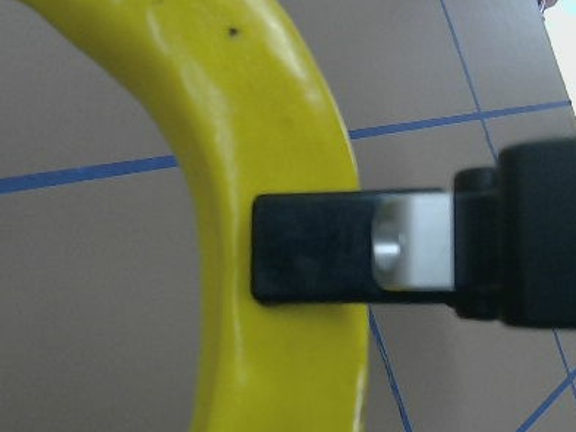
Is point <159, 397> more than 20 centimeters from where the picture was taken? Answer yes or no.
yes
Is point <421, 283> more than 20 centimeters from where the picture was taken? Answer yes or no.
no
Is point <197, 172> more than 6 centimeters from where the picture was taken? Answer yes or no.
yes
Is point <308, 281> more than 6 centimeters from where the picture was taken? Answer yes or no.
yes
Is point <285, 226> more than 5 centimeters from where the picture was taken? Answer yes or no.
yes
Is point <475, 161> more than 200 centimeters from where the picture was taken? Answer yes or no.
no
